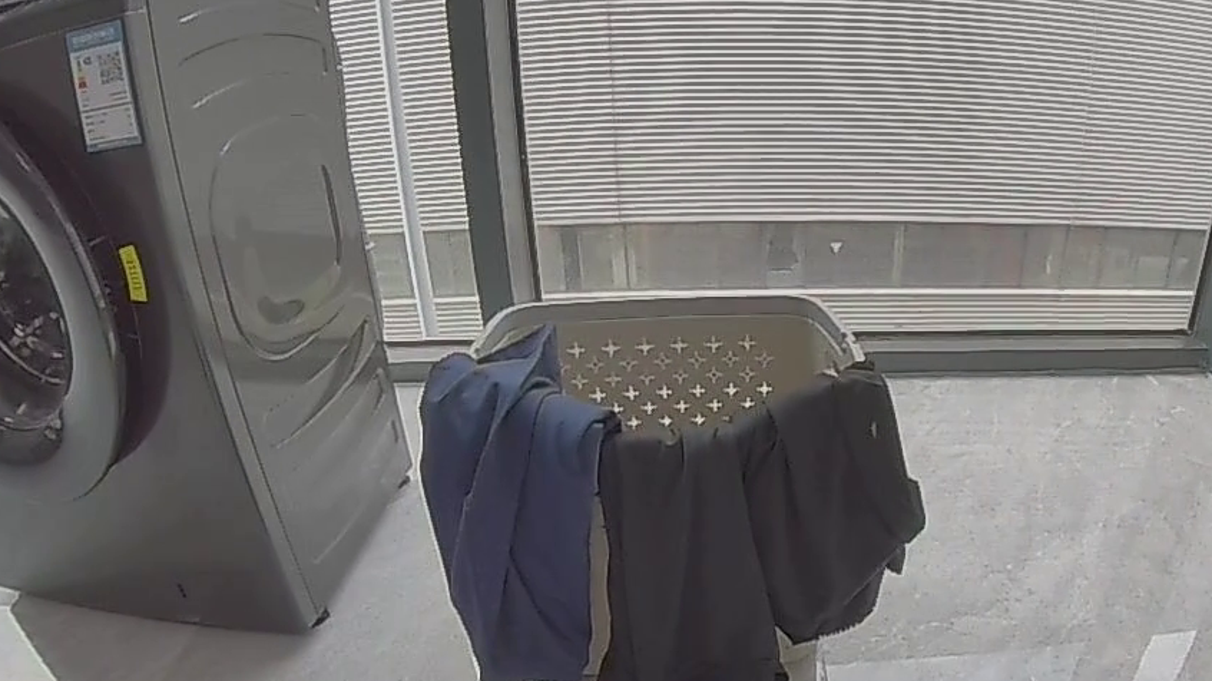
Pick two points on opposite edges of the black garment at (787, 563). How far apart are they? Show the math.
True span ~ 28.9 cm
Edges: (611, 613), (921, 526)
Span in pixels = sqrt((921 - 611)**2 + (613 - 526)**2) = 322 px
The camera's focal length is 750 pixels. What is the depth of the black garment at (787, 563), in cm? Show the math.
Depth = focal length * true span / span in pixels = 750 * 28.9 / 322 = 67.3 cm
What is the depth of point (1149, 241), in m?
1.44
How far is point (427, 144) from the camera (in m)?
1.29
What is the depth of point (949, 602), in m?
0.89
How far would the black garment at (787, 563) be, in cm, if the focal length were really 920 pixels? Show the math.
Depth = focal length * true span / span in pixels = 920 * 28.9 / 322 = 82.6 cm
